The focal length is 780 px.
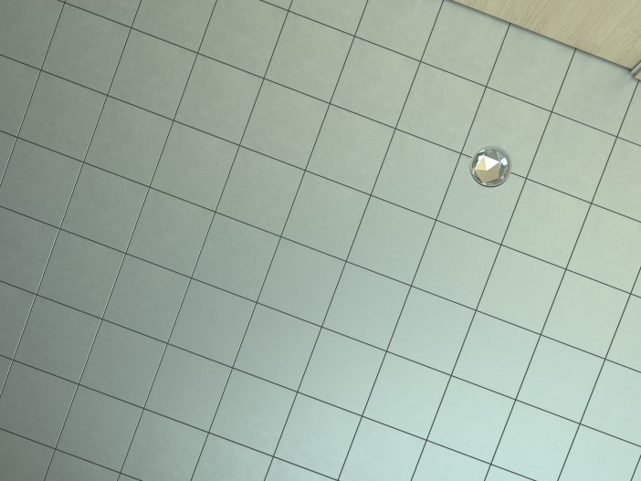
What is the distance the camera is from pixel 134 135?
3765 millimetres

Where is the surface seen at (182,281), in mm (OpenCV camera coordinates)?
(-641, 190, 3640)

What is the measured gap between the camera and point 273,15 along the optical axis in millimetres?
3892

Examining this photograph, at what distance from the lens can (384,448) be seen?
3520mm

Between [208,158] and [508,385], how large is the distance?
174 centimetres

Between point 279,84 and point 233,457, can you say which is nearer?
point 233,457

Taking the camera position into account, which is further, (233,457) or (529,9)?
(529,9)

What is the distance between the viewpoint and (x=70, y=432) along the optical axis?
3.49m

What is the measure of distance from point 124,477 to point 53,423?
1.37 ft

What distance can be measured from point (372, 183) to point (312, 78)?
551 millimetres

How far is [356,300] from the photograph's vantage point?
12.0ft

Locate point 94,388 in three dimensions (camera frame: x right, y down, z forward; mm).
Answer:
(-1051, 673, 3530)

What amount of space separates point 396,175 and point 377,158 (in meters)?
0.12

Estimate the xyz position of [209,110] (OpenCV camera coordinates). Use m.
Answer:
(-0.51, -0.57, 3.80)

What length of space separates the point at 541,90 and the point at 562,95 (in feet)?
0.32

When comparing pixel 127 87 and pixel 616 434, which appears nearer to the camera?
pixel 616 434

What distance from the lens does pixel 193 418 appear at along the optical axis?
3.52m

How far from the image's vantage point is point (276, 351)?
3.59 meters

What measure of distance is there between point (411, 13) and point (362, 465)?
6.85ft

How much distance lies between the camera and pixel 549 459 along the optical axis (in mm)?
3534

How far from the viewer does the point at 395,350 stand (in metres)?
3.61
